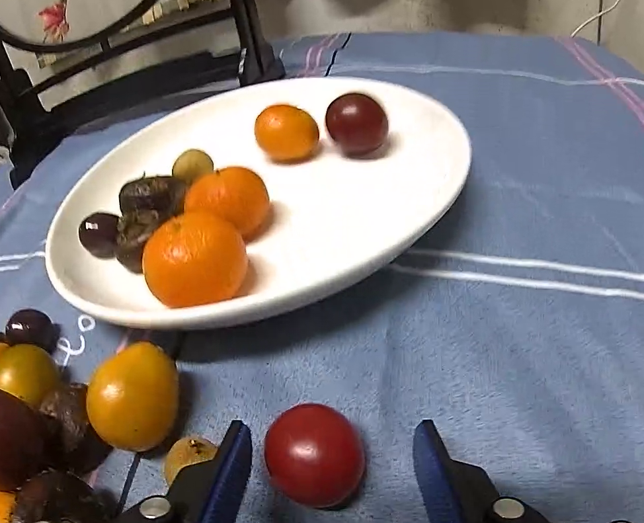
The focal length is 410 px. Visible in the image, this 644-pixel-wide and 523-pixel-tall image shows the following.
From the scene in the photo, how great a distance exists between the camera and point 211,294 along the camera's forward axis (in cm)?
15.8

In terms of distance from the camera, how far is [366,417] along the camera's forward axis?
0.439ft

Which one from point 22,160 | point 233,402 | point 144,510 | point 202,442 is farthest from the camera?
point 22,160

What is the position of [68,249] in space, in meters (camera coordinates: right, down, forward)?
(-0.149, -0.013, 0.207)

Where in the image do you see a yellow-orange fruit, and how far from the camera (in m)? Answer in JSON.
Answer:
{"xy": [131, 397], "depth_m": 0.122}

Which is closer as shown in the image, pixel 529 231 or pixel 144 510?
pixel 144 510

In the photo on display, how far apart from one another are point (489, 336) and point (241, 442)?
0.104 meters

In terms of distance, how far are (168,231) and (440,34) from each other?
0.520 metres

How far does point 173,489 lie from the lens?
78mm

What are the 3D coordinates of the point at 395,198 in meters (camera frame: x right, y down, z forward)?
(0.039, -0.034, 0.215)

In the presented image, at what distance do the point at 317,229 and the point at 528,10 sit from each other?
100.2 cm

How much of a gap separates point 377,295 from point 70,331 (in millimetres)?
167

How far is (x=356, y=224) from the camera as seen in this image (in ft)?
0.678

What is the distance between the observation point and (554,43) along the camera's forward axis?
18.00 inches

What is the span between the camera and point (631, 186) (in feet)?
0.671

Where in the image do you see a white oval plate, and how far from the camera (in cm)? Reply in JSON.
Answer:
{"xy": [398, 208], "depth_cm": 20.7}

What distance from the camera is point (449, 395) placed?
0.443ft

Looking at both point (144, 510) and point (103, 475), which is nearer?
point (144, 510)

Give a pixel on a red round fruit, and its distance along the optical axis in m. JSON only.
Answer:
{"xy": [315, 454], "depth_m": 0.104}

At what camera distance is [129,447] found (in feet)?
0.400
